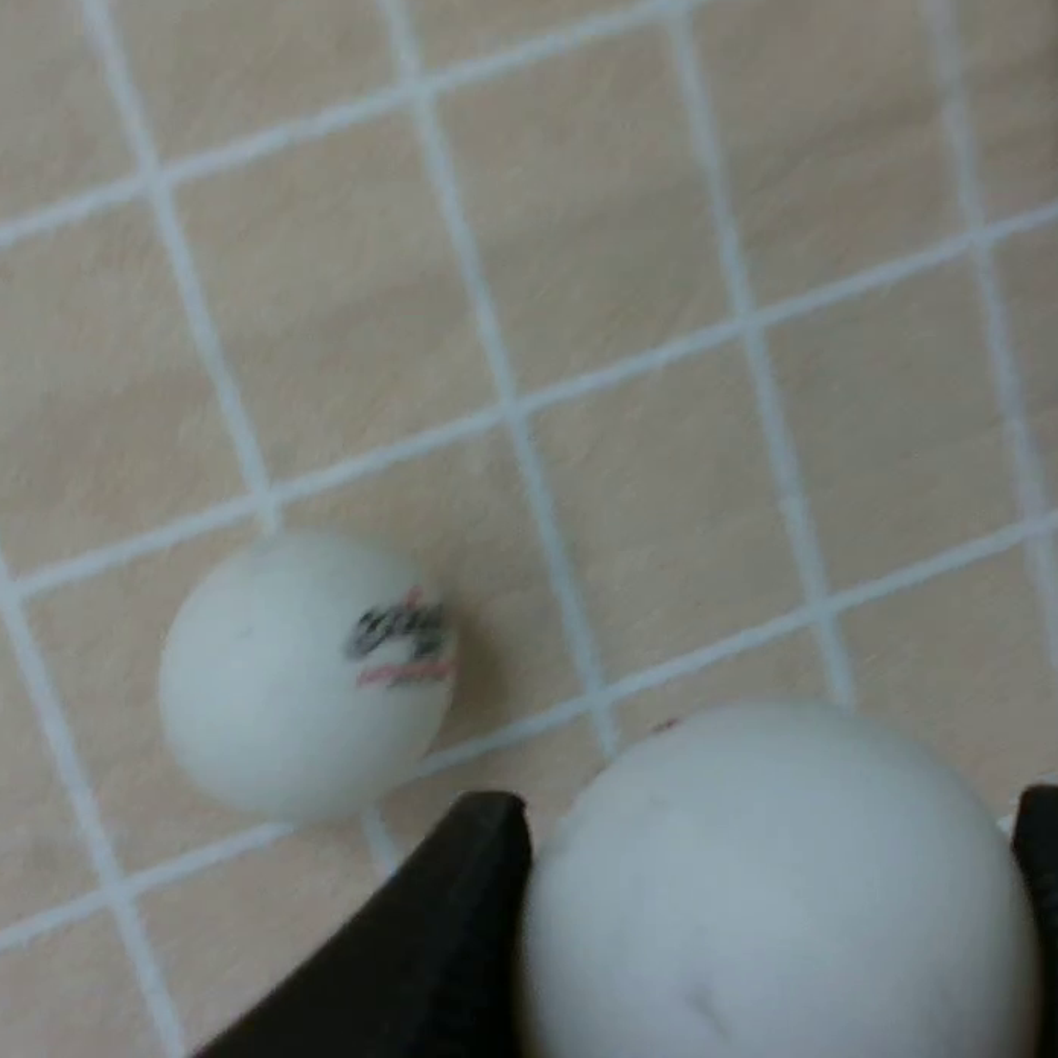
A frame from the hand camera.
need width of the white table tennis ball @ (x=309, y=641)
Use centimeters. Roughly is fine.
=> 4
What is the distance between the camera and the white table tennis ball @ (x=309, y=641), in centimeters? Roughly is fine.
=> 19
